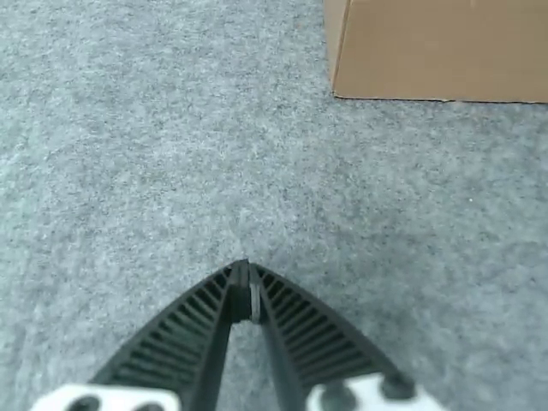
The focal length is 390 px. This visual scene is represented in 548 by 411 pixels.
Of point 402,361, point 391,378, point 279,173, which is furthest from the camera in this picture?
point 279,173

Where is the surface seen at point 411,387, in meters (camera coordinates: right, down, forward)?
(0.027, 0.035, 0.075)

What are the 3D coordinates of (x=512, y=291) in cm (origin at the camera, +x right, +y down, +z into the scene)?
(10.9, 3.9, 17.6)

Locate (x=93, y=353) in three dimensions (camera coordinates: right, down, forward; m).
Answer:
(-0.075, 0.061, 0.162)

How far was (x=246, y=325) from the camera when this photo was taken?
16.8 centimetres

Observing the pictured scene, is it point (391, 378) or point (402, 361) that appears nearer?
point (391, 378)

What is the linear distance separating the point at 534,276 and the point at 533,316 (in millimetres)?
19

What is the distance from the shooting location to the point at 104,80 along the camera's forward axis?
245mm

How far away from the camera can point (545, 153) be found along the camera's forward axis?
216 mm

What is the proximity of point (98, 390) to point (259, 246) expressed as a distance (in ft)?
0.390

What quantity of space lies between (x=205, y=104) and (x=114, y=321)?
0.438ft

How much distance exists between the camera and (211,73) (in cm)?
24.9

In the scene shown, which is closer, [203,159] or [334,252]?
[334,252]

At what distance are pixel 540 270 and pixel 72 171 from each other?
0.787 feet

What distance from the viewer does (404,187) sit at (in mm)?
204

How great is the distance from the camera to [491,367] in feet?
0.523

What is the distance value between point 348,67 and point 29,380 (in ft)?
0.700

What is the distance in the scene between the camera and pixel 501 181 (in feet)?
0.677

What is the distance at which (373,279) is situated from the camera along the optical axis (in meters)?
0.178

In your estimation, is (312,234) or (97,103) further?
(97,103)

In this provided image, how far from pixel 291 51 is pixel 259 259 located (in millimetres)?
151

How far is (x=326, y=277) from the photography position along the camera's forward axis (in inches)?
7.03

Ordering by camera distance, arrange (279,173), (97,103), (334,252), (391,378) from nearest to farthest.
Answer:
1. (391,378)
2. (334,252)
3. (279,173)
4. (97,103)
